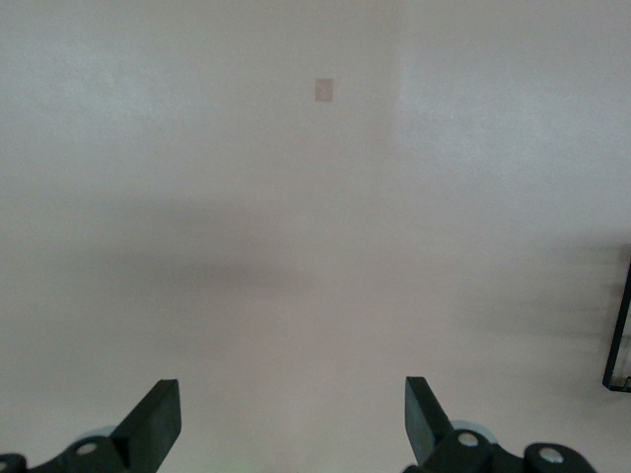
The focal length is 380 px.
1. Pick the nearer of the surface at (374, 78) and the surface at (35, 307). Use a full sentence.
Between the surface at (374, 78) and the surface at (35, 307), the one more in the foreground is the surface at (374, 78).
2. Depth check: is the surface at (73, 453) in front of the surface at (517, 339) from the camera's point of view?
Yes
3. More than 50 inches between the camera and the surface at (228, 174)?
No
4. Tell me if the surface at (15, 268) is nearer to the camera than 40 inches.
Yes
